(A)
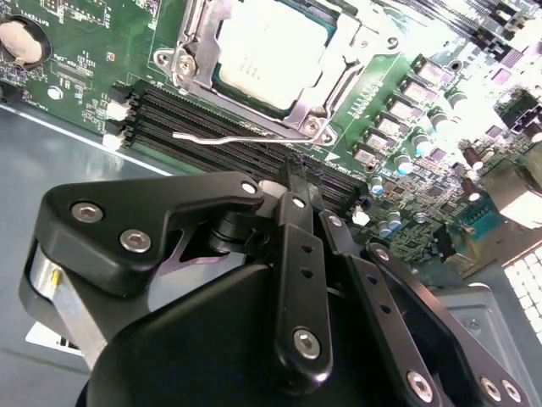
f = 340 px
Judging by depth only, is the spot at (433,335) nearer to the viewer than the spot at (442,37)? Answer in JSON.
{"value": true}
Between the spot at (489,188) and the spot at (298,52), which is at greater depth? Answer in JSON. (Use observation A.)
{"value": "spot at (489,188)"}
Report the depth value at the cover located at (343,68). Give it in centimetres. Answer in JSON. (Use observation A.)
{"value_cm": 15.5}
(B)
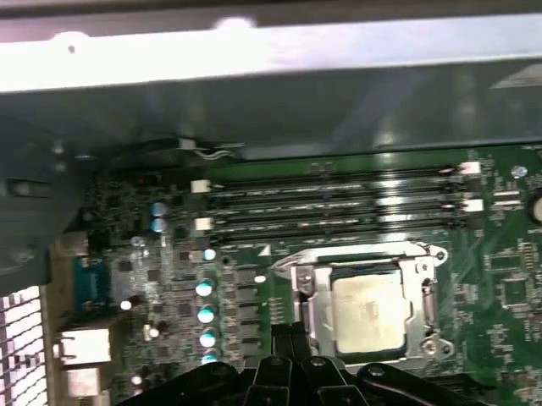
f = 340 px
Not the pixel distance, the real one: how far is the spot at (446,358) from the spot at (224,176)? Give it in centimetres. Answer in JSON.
{"value_cm": 17.0}
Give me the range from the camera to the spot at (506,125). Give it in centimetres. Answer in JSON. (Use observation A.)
{"value_cm": 16.9}
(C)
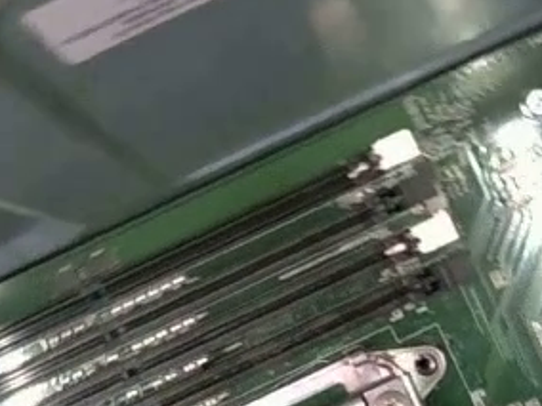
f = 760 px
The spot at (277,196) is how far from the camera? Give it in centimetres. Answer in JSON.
{"value_cm": 18.5}
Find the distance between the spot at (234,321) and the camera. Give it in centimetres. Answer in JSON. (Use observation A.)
{"value_cm": 6.8}
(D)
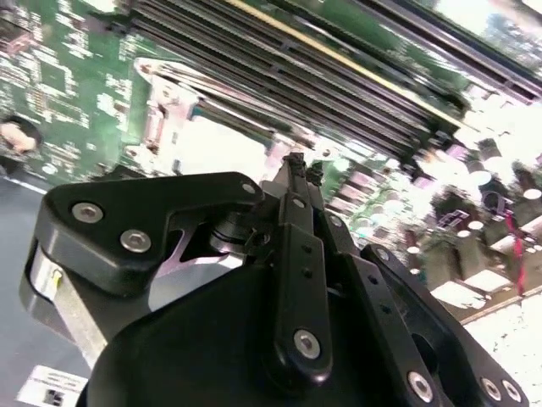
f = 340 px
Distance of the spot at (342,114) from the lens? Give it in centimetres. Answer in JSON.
{"value_cm": 15.2}
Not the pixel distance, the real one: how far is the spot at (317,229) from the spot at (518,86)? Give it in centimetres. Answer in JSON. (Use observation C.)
{"value_cm": 6.1}
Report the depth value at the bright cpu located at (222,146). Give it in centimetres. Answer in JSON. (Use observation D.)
{"value_cm": 16.8}
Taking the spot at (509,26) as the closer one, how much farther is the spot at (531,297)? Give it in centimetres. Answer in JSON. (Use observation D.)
{"value_cm": 4.6}
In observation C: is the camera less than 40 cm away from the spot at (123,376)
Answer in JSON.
{"value": true}
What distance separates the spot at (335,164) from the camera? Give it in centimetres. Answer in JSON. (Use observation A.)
{"value_cm": 19.6}
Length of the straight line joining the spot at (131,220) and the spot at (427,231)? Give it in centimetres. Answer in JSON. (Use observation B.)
{"value_cm": 17.3}
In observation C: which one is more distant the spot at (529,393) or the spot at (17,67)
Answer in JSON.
{"value": "spot at (529,393)"}
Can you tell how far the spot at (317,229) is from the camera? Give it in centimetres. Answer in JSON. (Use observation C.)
{"value_cm": 18.3}
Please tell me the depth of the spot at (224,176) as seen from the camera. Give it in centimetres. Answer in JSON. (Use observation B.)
{"value_cm": 19.4}
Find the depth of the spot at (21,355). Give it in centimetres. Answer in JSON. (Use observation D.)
{"value_cm": 16.9}
